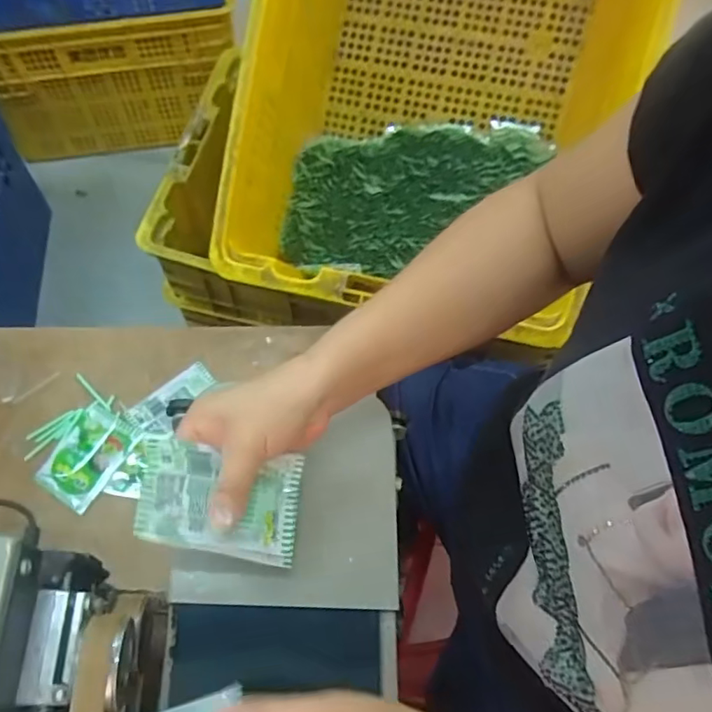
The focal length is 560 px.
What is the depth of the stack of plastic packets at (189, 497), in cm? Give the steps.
Endpoints: (140, 487), (298, 512)
Actual size ≈ 9.9 cm
Size in the image = √((298 - 140)² + (512 - 487)²) = 160 px
Depth = focal length · actual size / size in the image = 560 · 9.9 / 160 = 34.6 cm
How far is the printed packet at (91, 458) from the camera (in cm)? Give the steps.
Endpoints: (120, 409), (62, 504)
Actual size ≈ 11.6 cm
Size in the image = √((120 - 62)² + (504 - 409)²) = 111 px
Depth = focal length · actual size / size in the image = 560 · 11.6 / 111 = 58.5 cm
